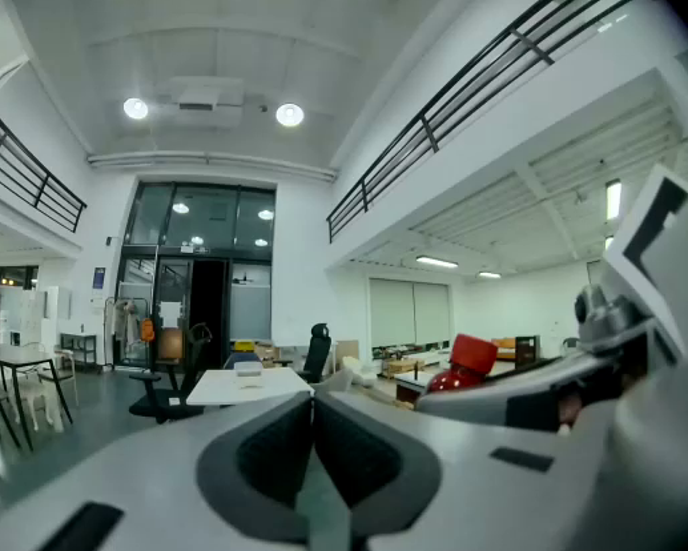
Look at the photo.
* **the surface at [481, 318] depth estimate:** 6.35 m
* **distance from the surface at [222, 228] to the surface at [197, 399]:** 4.28 m
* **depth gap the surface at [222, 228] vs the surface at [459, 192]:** 2.14 m
